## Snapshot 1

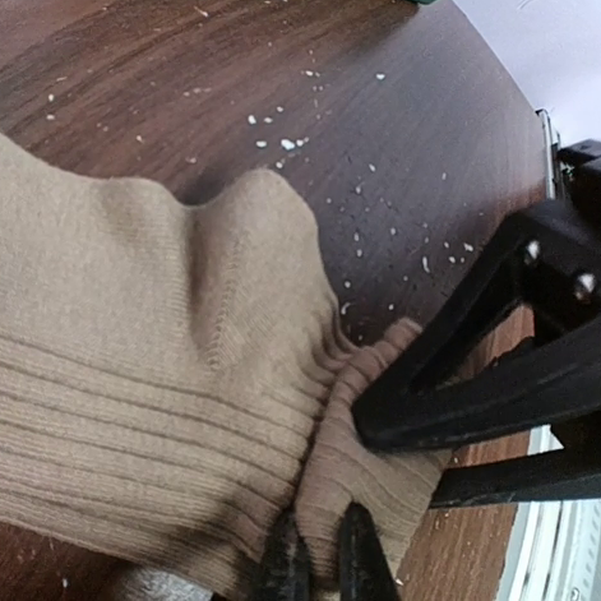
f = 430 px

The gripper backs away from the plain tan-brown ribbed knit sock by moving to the right.
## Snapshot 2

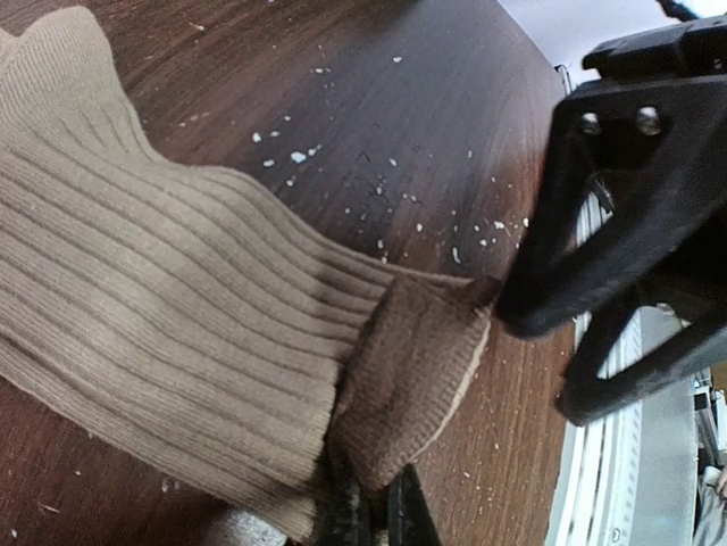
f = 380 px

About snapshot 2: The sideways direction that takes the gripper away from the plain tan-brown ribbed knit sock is right.
